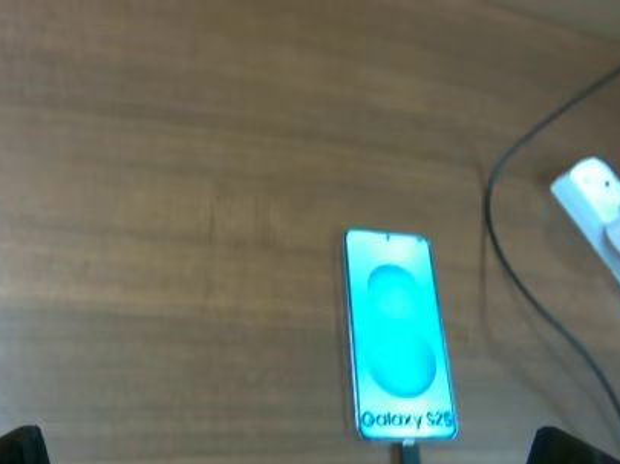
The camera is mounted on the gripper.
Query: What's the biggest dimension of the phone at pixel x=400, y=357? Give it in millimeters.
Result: roughly 145 mm
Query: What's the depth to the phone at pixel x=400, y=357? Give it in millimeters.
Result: roughly 334 mm
